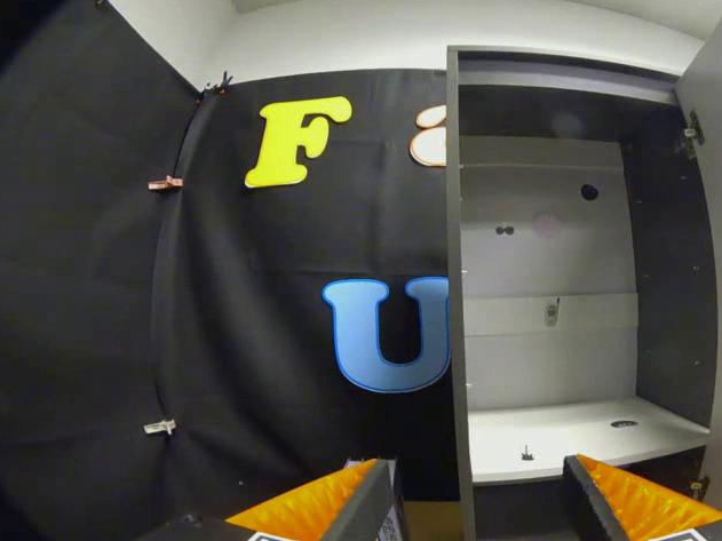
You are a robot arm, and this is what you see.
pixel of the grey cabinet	<578, 216>
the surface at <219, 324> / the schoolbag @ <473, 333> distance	Not in this picture
